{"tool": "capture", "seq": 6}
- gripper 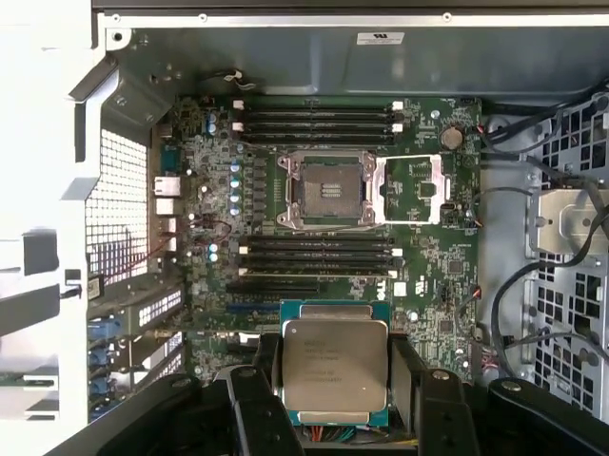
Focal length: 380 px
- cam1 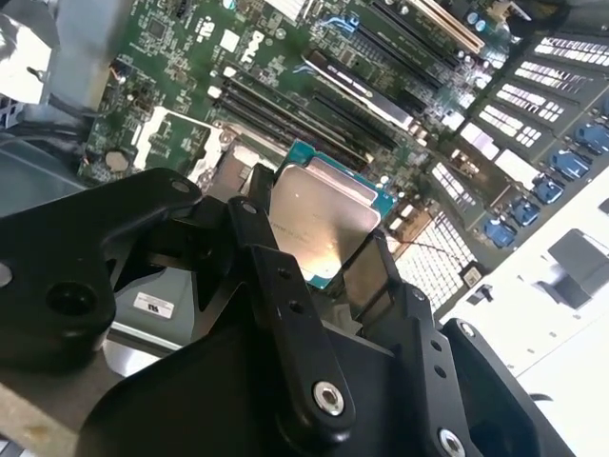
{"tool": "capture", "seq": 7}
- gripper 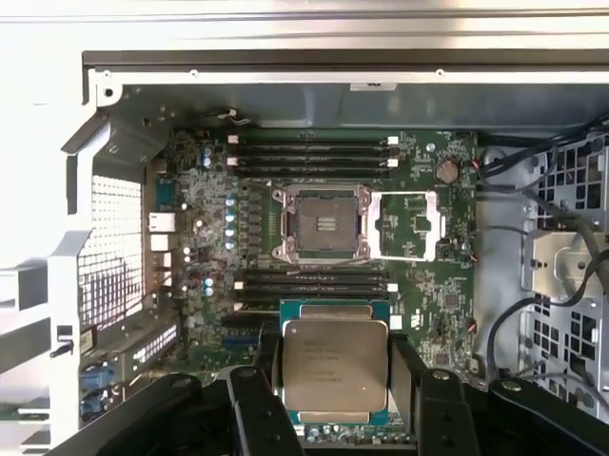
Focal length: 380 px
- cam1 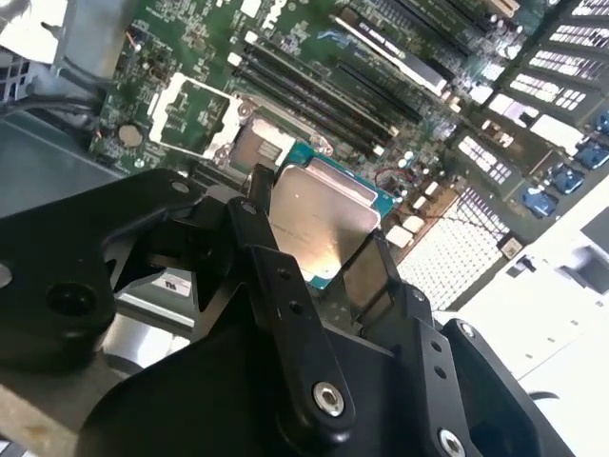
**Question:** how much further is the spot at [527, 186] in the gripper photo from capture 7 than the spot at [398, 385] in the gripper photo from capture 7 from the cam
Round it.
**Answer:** approximately 9 in

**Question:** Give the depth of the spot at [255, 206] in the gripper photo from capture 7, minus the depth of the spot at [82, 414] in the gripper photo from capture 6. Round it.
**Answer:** 5 in

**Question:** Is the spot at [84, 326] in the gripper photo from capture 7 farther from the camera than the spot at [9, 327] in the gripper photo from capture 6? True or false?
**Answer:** false

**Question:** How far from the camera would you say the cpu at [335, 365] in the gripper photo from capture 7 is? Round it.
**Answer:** approximately 6 in

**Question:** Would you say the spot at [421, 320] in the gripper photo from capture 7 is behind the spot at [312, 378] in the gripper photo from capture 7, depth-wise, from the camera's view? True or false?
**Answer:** true

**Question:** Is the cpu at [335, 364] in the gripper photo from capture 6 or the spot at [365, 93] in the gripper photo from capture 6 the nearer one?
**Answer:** the cpu at [335, 364] in the gripper photo from capture 6

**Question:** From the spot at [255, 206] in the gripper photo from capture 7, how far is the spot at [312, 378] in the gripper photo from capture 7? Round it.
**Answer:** approximately 9 in

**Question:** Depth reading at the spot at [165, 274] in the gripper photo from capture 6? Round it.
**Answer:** approximately 14 in

